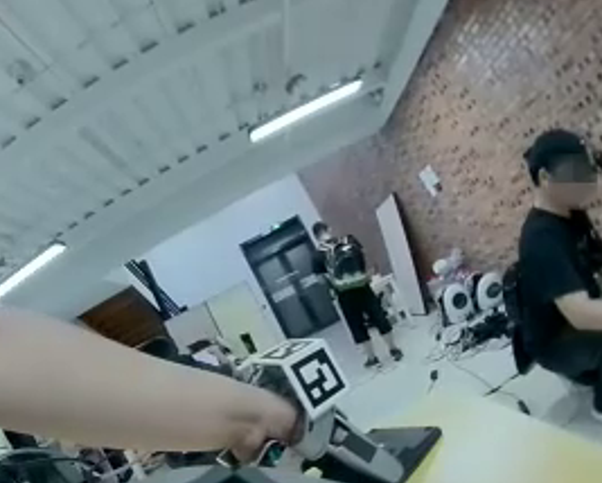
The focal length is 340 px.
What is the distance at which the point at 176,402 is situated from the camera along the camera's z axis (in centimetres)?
26.1

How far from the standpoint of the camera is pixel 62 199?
2.972 meters

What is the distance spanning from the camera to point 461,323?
11.660 feet

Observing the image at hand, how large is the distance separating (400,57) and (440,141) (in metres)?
0.968

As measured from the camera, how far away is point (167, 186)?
12.321 feet

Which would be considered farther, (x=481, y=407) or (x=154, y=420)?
(x=481, y=407)

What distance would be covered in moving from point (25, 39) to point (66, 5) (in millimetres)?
307

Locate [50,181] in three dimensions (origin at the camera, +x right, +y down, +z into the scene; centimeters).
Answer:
(-225.9, -64.6, 263.8)

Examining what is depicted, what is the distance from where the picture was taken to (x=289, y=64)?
10.037 feet

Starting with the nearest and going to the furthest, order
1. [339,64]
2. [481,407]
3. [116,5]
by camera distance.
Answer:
[481,407] < [116,5] < [339,64]

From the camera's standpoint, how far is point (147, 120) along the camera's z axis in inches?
110.30

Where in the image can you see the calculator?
(406, 457)

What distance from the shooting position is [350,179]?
6.521 meters

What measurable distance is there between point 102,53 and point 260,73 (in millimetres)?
1490

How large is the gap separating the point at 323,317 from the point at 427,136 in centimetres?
523.7

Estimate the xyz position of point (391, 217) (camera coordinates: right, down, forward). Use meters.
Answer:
(1.390, -0.378, 5.359)

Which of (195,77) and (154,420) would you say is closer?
(154,420)

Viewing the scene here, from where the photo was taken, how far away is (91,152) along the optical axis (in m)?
2.684
